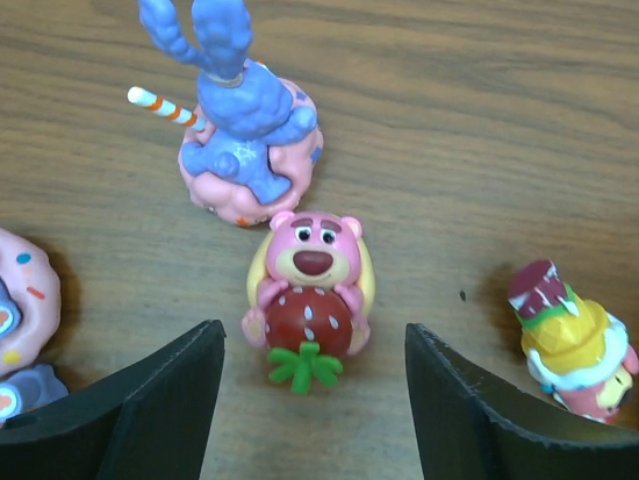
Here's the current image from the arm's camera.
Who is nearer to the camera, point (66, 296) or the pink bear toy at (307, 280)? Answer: The pink bear toy at (307, 280)
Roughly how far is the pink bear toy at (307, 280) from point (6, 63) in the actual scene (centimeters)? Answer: 17.3 cm
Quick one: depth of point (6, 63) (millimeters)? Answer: 211 mm
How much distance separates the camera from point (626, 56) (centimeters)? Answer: 21.2 cm
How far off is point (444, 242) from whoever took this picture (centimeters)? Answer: 20.4 cm
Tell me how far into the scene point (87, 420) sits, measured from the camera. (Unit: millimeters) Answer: 71 mm
